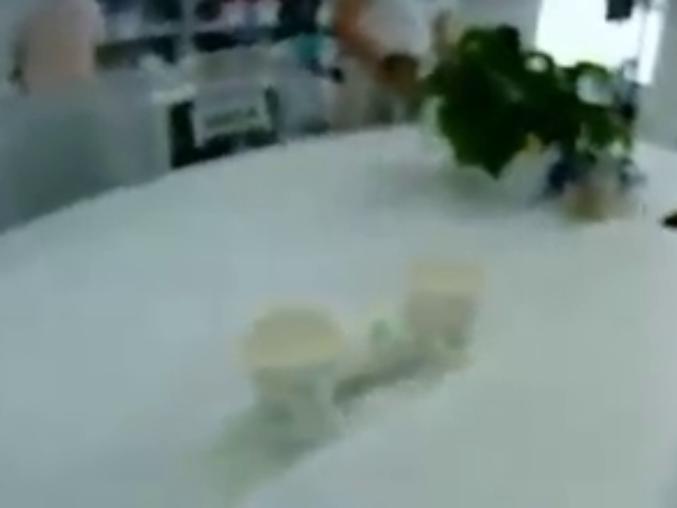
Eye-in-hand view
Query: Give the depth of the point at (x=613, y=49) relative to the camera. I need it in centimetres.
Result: 458.7cm
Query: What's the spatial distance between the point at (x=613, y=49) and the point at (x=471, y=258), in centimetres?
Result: 535.7cm
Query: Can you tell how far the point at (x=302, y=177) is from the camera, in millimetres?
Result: 1000mm
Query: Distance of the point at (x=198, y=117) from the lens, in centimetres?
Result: 274.0cm
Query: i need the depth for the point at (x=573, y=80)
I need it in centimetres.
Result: 74.2cm
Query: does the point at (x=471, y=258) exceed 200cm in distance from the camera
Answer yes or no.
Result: no
